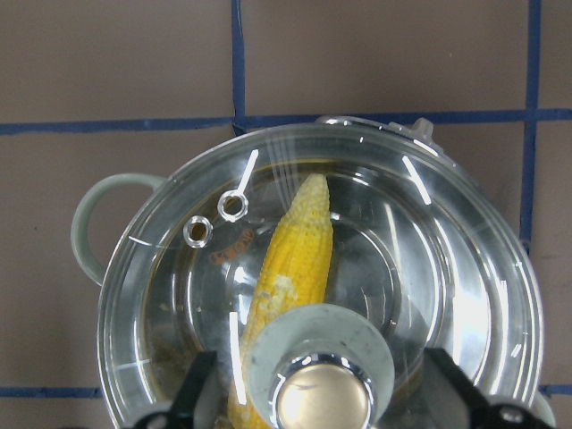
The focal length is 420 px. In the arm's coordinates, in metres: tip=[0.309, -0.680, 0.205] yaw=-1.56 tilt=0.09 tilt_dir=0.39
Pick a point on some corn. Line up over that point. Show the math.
Corn: pixel (292, 279)
Going straight down, the gripper lands at: (317, 355)
Gap right in the image ≈ -0.013 m
Gap up in the image ≈ 0.014 m
Image right, in the arm's axes = (cos(yaw), sin(yaw)) = (cos(-1.56), sin(-1.56)) = (0.011, -1.000)
Image up, in the arm's axes = (-sin(yaw), cos(yaw)) = (1.000, 0.011)
Move = gap right · image right + gap up · image up = -0.013 · (0.011, -1.000) + 0.014 · (1.000, 0.011) = (0.014, 0.013) m
New position = tip + move = (0.309, -0.680) + (0.014, 0.013) = (0.323, -0.667) m
Length of the move = √(0.014² + 0.013²) = 0.019 m
Lined up before moving (within 0.02 m)? 0.019 < 0.02, so yes
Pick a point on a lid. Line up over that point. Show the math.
Lid: pixel (427, 263)
Going straight down, the gripper lands at: (317, 355)
Gap right in the image ≈ 0.082 m
Gap up in the image ≈ 0.018 m
Image right, in the arm's axes = (cos(yaw), sin(yaw)) = (cos(-1.56), sin(-1.56)) = (0.011, -1.000)
Image up, in the arm's axes = (-sin(yaw), cos(yaw)) = (1.000, 0.011)
Move = gap right · image right + gap up · image up = 0.082 · (0.011, -1.000) + 0.018 · (1.000, 0.011) = (0.019, -0.082) m
New position = tip + move = (0.309, -0.680) + (0.019, -0.082) = (0.328, -0.762) m
Length of the move = √(0.019² + (-0.082)²) = 0.084 m
Lined up before moving (within 0.02 m)? 0.084 ≥ 0.02, so no
